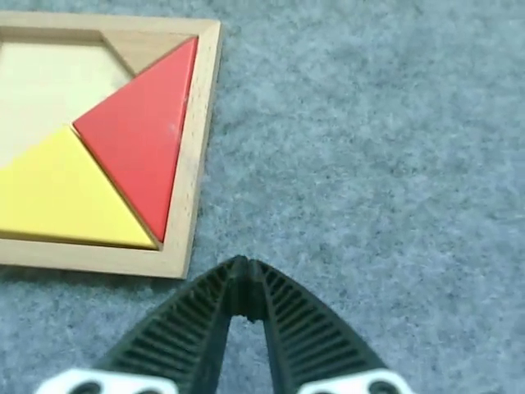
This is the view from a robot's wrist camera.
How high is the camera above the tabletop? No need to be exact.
0.15 meters
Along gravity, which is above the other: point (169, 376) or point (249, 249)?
point (169, 376)
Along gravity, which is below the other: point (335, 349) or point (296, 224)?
point (296, 224)
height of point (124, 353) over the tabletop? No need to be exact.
0.06 meters
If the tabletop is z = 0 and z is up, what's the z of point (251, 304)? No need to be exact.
0.03 meters
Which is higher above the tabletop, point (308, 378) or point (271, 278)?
point (308, 378)
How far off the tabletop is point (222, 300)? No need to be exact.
0.04 meters
